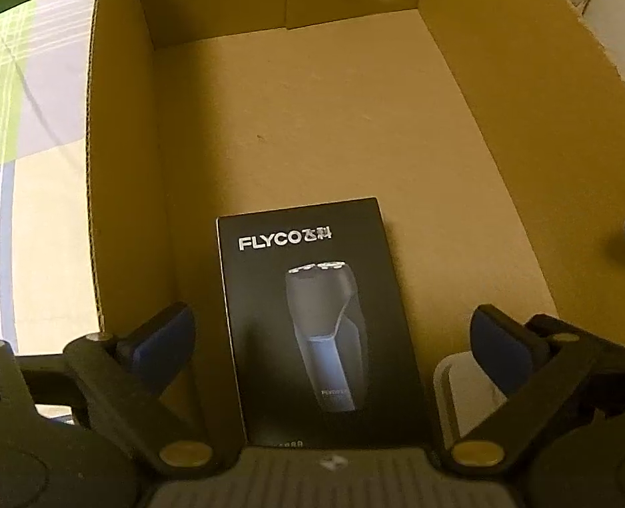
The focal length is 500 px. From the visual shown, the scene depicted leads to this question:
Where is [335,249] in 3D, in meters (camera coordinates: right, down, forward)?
(0.011, -0.002, 0.235)

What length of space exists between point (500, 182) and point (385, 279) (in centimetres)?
12.8

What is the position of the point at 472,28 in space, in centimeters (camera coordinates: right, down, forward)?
(10.4, -14.4, 28.7)

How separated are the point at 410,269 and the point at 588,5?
679mm

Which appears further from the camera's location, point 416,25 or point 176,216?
point 416,25

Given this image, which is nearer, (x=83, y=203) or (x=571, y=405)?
(x=571, y=405)

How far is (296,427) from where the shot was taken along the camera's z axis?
20.7 cm

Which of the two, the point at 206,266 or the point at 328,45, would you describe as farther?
the point at 328,45

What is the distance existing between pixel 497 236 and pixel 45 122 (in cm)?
31.3

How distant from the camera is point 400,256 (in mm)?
285

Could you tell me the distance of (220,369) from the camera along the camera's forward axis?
254mm

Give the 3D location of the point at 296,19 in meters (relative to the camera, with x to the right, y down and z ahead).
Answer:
(-0.013, -0.170, 0.335)

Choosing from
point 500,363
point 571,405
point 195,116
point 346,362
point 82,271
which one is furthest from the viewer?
point 195,116

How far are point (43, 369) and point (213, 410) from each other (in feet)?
0.56

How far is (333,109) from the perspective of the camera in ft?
1.04

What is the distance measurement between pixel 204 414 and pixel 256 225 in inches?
4.02

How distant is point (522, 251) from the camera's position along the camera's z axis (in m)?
0.29

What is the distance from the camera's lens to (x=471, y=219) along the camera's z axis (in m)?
0.29

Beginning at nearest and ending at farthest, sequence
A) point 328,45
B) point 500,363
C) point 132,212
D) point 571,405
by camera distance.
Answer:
point 571,405
point 500,363
point 132,212
point 328,45

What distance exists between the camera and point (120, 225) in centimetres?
17.4

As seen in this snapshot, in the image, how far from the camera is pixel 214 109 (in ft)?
1.03

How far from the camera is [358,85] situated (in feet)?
1.07

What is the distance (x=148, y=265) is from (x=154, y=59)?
192mm
